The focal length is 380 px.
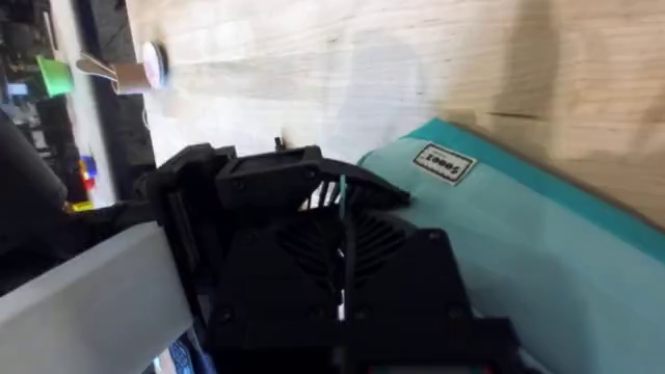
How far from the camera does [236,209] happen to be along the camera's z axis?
0.193 metres

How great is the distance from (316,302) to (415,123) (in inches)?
8.05

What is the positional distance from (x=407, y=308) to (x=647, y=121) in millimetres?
164

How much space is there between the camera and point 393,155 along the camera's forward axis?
0.245 m

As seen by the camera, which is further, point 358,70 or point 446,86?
point 358,70

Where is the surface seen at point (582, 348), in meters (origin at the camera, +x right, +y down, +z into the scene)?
(0.098, 0.067, 0.152)

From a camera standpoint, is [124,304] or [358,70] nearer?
[124,304]

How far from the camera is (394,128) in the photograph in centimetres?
30.8

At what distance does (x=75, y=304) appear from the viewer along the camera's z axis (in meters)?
0.143

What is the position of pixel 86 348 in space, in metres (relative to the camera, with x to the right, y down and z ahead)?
(-0.096, 0.064, 0.145)

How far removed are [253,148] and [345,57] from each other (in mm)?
209

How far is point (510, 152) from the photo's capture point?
0.240 metres

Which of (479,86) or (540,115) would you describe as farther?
(479,86)

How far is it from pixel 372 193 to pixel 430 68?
11.6cm

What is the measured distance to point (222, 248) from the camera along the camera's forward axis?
7.51 inches

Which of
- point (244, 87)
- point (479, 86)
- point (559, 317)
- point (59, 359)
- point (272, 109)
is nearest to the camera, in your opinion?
point (59, 359)

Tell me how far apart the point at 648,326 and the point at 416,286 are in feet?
0.358

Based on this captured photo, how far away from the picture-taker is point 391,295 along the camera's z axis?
11.8 centimetres

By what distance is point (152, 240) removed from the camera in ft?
0.573

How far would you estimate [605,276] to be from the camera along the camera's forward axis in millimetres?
168

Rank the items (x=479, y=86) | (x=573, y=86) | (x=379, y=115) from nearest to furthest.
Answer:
(x=573, y=86) → (x=479, y=86) → (x=379, y=115)

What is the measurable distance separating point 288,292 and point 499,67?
194mm

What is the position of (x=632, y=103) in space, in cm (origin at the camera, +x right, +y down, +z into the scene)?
(14.7, -3.9, 18.9)
